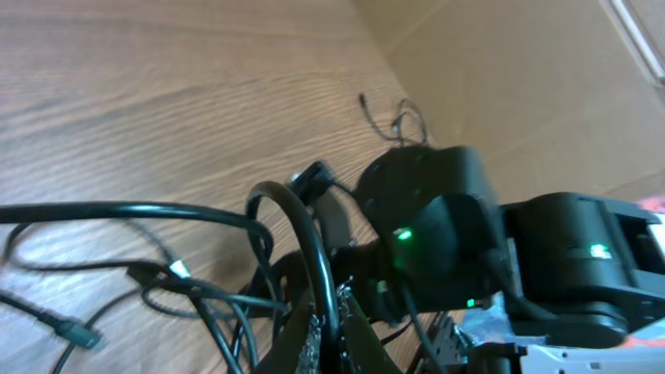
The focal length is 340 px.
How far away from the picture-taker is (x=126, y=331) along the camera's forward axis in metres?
0.282

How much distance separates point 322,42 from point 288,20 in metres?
0.089

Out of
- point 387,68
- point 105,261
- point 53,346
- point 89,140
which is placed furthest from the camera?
point 387,68

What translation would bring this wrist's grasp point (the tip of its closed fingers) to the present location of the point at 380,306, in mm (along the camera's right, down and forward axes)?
(33, 49, 138)

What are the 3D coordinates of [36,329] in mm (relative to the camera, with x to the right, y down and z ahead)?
(-219, 105, 247)

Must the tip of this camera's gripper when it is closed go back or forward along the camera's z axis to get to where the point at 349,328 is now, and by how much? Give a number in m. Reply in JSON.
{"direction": "back", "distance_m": 0.027}

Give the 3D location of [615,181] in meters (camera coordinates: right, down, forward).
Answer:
(0.617, -0.015, 0.732)

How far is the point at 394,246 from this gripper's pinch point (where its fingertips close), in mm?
95

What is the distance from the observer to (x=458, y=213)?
0.171 m

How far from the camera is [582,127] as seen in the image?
0.732 meters

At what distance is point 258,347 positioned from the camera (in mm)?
353

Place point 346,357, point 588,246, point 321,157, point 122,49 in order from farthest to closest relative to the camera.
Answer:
point 321,157 > point 122,49 > point 588,246 > point 346,357

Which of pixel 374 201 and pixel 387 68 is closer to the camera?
pixel 374 201

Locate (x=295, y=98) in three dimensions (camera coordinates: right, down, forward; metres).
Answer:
(-0.065, -0.152, 0.572)

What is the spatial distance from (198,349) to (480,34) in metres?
0.830

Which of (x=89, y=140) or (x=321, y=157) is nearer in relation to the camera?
(x=89, y=140)

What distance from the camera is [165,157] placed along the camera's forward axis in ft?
1.212

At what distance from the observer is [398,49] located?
0.888m

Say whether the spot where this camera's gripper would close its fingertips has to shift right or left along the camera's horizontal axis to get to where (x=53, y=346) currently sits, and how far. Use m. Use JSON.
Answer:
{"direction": "left", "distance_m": 0.208}

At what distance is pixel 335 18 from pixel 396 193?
746 millimetres

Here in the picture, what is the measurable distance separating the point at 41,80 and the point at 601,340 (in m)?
0.478

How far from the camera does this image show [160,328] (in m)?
0.300

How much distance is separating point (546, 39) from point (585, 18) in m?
0.072

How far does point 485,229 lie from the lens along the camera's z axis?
17.3cm

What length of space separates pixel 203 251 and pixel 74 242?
0.111m

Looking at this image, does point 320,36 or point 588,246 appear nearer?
point 588,246

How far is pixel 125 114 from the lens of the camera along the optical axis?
14.10 inches
